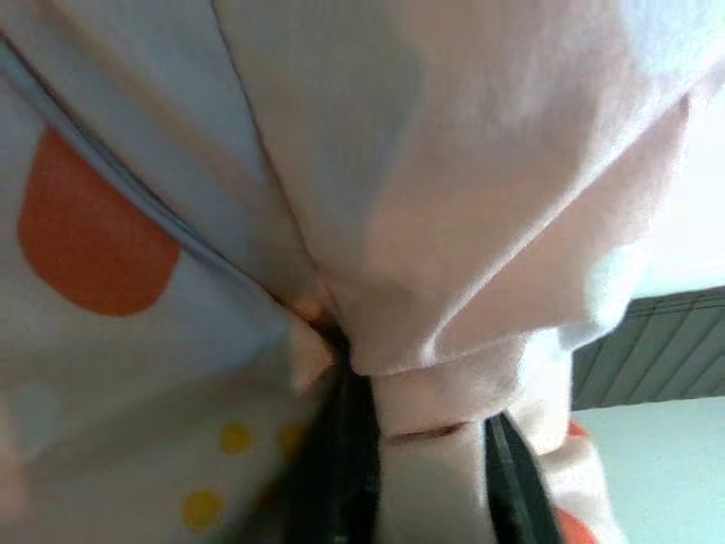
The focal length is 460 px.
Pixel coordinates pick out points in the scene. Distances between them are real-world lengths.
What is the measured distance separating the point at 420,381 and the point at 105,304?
0.169 feet

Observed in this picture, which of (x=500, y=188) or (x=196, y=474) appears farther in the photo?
(x=196, y=474)

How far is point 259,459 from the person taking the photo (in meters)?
0.081

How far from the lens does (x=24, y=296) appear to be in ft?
0.217

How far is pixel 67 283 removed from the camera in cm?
6.9

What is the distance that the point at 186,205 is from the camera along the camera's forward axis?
0.236 ft

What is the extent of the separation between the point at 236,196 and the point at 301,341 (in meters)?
0.031

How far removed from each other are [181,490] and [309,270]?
0.044m

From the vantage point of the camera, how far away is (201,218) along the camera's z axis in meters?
0.074

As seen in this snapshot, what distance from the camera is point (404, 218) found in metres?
0.063

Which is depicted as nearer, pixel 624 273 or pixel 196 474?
pixel 624 273

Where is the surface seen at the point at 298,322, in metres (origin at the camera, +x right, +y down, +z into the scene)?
(-0.013, 0.010, 0.088)

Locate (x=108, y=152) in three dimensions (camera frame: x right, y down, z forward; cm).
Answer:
(-3.8, -1.7, 6.7)

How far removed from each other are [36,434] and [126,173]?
0.143 ft

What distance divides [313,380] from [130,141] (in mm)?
52

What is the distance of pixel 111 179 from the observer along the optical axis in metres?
0.067

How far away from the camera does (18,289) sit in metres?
0.066

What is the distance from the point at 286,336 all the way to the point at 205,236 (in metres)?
0.024

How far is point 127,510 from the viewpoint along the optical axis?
0.076m

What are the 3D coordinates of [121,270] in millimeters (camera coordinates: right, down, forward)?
(-38, 0, 71)
